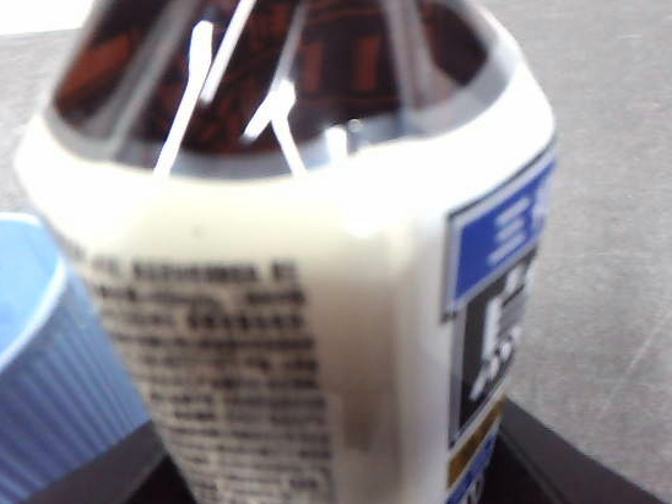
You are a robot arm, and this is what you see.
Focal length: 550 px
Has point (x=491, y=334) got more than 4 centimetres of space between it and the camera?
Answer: yes
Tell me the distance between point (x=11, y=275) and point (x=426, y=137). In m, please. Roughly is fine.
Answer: 0.16
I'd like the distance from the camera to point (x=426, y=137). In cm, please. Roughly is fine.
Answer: 6
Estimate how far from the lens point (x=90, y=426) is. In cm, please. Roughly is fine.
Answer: 15
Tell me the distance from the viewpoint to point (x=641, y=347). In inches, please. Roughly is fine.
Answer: 9
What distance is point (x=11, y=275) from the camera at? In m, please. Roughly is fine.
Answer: 0.18
